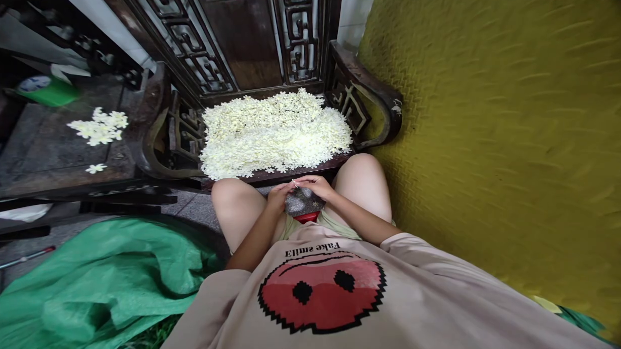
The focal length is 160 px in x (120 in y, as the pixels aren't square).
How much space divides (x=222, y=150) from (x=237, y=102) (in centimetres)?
31.8

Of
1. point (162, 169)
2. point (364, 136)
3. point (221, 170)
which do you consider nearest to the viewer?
point (162, 169)

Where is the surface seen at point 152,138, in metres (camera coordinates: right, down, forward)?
(-0.364, -0.111, 0.345)

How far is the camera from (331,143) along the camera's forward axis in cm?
59.7

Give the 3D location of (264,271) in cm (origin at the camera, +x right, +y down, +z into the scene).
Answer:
(-7.5, 21.0, 25.5)

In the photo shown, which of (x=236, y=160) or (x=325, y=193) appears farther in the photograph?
(x=236, y=160)

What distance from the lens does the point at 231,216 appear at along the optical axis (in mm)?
384

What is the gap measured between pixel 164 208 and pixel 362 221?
1.058m

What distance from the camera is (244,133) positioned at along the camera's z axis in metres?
0.585

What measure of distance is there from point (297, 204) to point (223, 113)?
2.169 ft

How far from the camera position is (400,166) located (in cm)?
45.3

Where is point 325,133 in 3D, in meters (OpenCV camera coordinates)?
(0.051, -0.198, 0.576)

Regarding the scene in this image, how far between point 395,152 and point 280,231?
0.425 m

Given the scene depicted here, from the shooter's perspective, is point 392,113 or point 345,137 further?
point 345,137

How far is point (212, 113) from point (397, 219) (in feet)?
2.812

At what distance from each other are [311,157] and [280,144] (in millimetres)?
124

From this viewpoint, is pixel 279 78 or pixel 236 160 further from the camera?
pixel 279 78

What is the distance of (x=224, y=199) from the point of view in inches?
15.43

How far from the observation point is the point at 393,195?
52.3 cm

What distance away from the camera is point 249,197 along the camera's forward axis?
1.349ft

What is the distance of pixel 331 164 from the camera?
60.4 centimetres

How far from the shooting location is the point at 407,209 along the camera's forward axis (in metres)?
0.462

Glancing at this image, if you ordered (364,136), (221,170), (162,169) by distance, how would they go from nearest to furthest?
(162,169) < (221,170) < (364,136)
